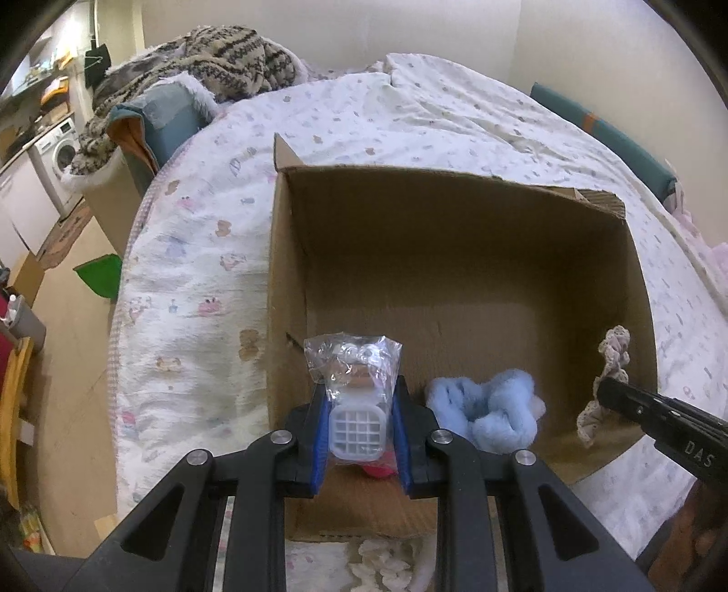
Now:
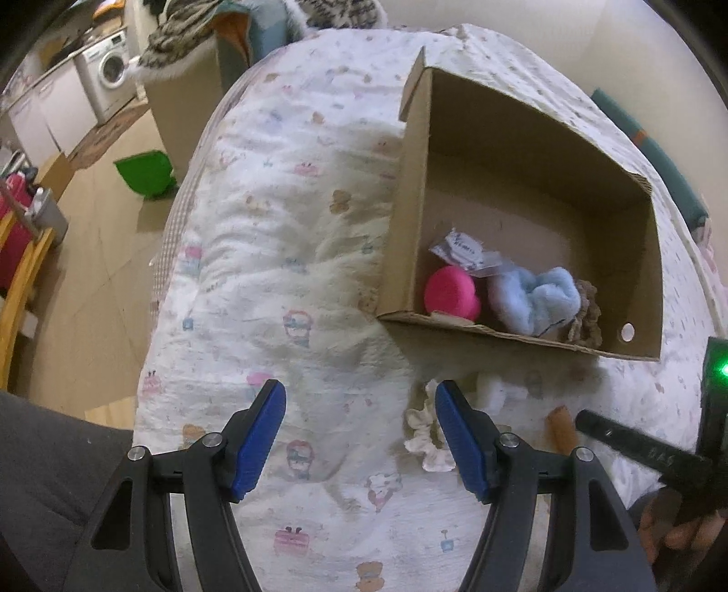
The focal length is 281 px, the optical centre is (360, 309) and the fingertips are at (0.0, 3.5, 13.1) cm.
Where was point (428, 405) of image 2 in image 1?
[366, 561]
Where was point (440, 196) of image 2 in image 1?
[346, 316]
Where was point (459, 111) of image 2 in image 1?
[342, 209]
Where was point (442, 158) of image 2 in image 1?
[339, 263]
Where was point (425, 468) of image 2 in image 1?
out of view
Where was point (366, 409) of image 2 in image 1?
[309, 565]
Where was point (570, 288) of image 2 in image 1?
[521, 415]
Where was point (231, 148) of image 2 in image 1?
[138, 294]
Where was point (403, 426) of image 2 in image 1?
[348, 575]
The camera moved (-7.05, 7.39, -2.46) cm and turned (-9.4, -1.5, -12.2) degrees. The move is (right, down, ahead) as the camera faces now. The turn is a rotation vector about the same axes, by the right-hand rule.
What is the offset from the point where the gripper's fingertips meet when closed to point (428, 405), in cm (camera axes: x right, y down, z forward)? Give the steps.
Same point in image 1: (366, 561)
Lens distortion: too large to triangulate
Depth ≈ 17.6 cm
Right of the camera ≈ 4.5 cm
Down from the camera ≈ 6.4 cm
Offset = (right, down, depth) − fingertips = (4.5, 6.4, 17.6) − (0.0, 3.5, 13.1) = (4.5, 2.9, 4.5) cm
Is that point where the fingertips would close? no
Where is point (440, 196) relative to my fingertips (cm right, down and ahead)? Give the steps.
Same point in image 1: (346, 316)
Lens distortion: too large to triangulate
Depth ≈ 24.0 cm
Right of the camera ≈ 7.5 cm
Down from the camera ≈ -10.5 cm
Offset = (right, down, depth) − fingertips = (7.5, -10.5, 24.0) − (0.0, 3.5, 13.1) = (7.5, -14.0, 10.9) cm
Is that point where the fingertips would close? no
